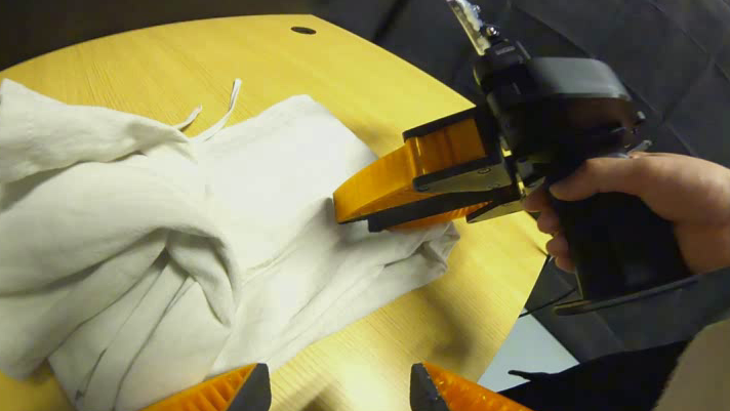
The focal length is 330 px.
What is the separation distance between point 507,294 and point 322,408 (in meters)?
0.203

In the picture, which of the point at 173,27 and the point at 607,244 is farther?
the point at 173,27

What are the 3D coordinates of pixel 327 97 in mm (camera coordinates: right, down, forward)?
(-44, -150, 380)

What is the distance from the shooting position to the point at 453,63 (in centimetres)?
86.6

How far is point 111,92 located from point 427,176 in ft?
1.149

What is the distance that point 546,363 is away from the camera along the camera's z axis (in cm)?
142.3

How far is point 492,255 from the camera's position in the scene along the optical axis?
0.998ft

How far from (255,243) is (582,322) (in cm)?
185.7

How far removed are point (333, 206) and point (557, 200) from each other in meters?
0.160

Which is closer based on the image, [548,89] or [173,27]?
[548,89]

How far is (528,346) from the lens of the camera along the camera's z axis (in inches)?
56.90

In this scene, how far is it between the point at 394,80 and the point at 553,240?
407 millimetres

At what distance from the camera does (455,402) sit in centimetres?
10.1

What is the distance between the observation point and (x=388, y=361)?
193mm

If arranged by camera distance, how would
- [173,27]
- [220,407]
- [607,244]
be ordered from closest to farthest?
[220,407]
[607,244]
[173,27]

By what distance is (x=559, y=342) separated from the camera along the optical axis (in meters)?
1.545

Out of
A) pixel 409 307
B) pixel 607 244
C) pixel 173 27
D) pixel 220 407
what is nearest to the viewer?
pixel 220 407

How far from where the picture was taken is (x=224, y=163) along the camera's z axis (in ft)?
0.790

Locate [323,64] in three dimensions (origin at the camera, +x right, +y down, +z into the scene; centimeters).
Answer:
(-5.9, -24.3, 45.1)

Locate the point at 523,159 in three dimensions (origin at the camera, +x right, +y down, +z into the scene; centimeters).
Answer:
(8.4, -2.9, 15.9)

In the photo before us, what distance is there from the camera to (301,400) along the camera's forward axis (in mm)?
155

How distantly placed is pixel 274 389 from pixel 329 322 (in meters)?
0.061

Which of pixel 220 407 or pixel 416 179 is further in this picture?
pixel 416 179
